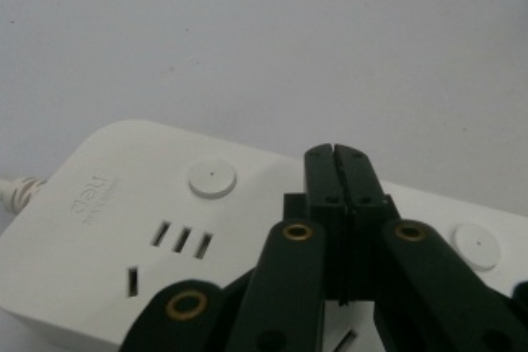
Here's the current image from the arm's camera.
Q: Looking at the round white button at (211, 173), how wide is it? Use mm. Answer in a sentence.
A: The round white button at (211, 173) has a width of 14 millimeters.
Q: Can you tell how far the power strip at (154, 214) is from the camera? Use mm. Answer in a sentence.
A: In camera coordinates, the power strip at (154, 214) has a depth of 102 millimeters.
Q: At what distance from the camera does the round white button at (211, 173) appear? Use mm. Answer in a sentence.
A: The distance between the lens and the round white button at (211, 173) is 111 millimeters.
